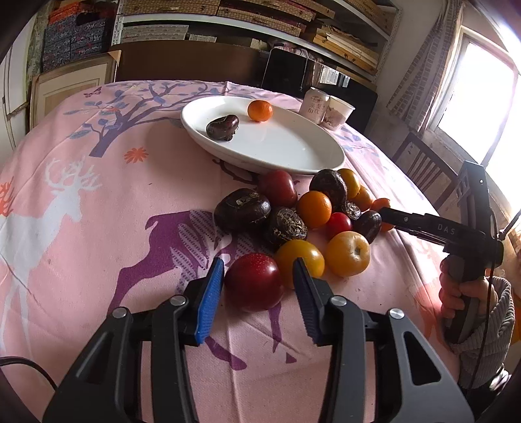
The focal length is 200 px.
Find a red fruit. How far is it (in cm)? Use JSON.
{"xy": [252, 281], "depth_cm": 11.1}
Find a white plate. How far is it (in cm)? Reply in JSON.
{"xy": [288, 143], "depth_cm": 31.5}
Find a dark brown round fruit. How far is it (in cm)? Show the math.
Location: (245, 209)
Opposite edges: (220, 227), (263, 195)
Apparent span = sqrt((263 - 220)^2 + (227 - 195)^2) = 54 px
True span: about 4.5 cm
Depth = focal length * true span / apparent span = 200 * 4.5 / 54 = 16.7 cm
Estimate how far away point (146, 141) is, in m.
0.228
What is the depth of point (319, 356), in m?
0.113
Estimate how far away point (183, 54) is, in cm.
78.4
